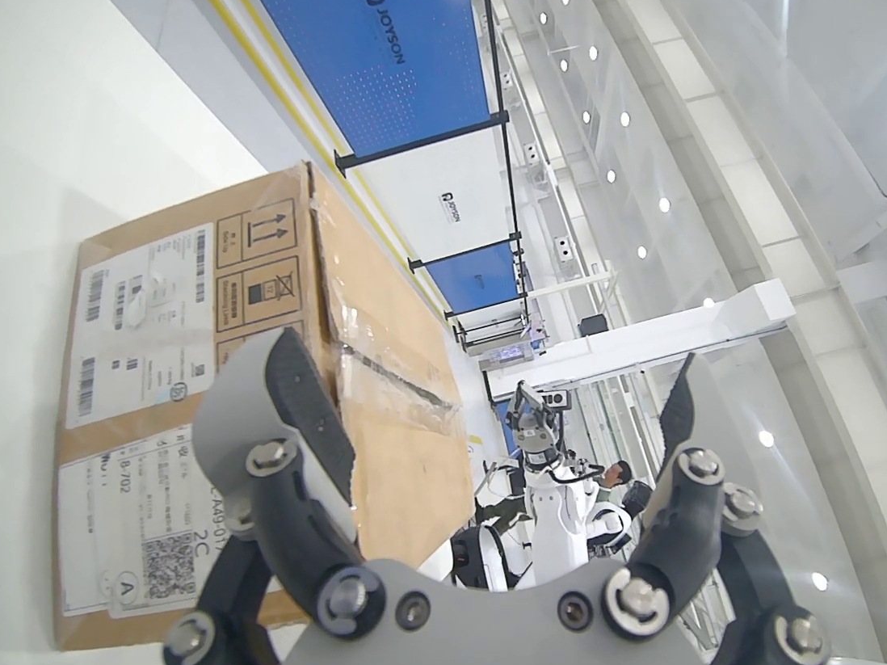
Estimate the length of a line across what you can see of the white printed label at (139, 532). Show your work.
Real size ~ 7.6 cm
Opposite edges: (127, 445), (151, 612)
Size in the image = sqrt((151 - 127)**2 + (612 - 445)**2) = 169 px
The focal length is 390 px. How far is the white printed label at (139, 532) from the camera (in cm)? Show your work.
Distance = focal length * real size / size in the image = 390 * 7.6 / 169 = 17.5 cm
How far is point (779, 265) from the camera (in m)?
4.752
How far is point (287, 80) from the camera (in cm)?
196.3
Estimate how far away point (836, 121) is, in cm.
402.6
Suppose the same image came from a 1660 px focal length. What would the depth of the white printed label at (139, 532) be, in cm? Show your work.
Distance = focal length * real size / size in the image = 1660 * 7.6 / 169 = 74.7 cm
